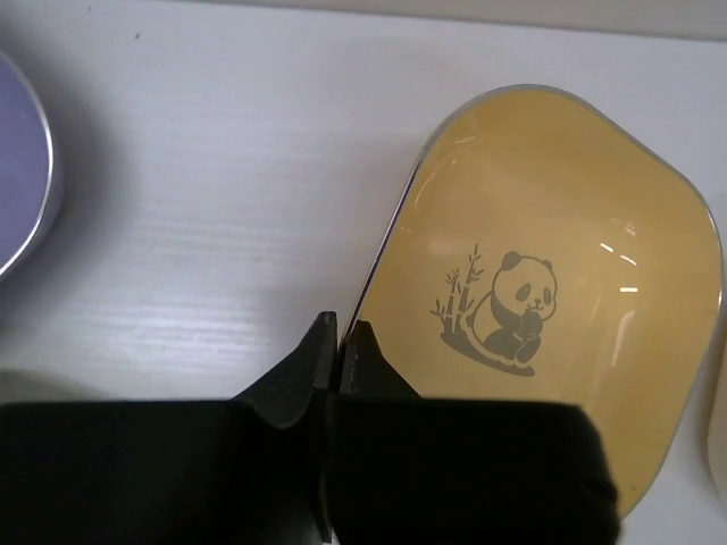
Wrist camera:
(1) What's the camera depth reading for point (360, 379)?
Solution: 9.0 centimeters
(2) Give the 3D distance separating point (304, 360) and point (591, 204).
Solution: 13.8 centimeters
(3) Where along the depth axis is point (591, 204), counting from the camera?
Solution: 17.8 centimeters
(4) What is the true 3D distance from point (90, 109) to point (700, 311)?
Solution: 25.3 centimeters
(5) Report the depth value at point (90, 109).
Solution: 17.3 centimeters
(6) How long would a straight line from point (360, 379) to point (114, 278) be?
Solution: 13.1 centimeters
